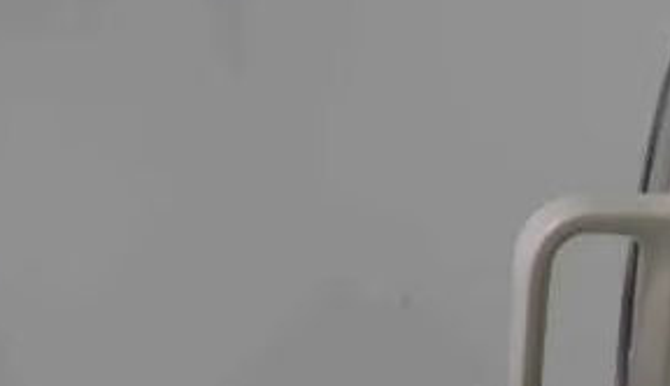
| estimated depth of the spot at (398, 384) | 22.2 in |
| Euclidean the spot at (480, 156)–the spot at (19, 382) | 14.9 in |
| the spot at (19, 382) camera depth | 23.8 in |
| the spot at (275, 173) distance to camera | 21.9 in |
| range to the spot at (599, 173) | 20.5 in |
| camera range to the spot at (117, 105) | 22.3 in |
| the spot at (157, 166) depth from viewpoint | 22.3 in |
| camera-to-spot at (480, 156) distance | 21.0 in |
